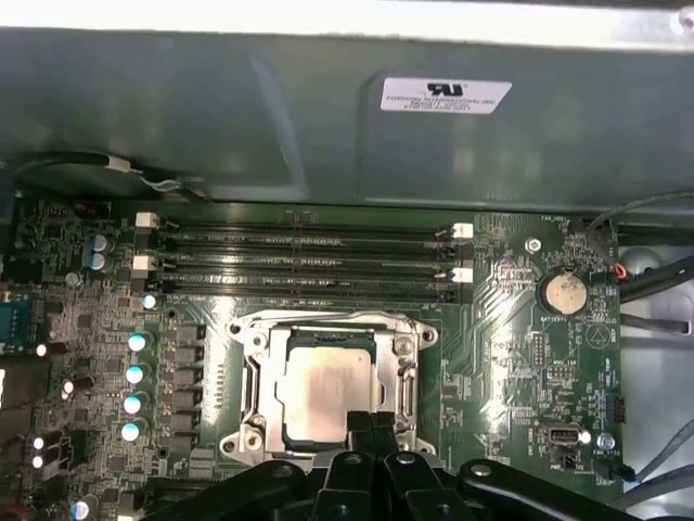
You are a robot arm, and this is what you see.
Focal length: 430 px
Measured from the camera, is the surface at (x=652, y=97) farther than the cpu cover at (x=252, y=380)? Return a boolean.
false
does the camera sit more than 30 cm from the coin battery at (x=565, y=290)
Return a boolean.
false
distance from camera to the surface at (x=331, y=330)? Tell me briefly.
Roughly 20.5 cm.
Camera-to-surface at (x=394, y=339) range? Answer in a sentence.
I'd estimate 20.4 cm.
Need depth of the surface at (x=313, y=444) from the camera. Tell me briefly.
Roughly 20.0 cm from the viewpoint.
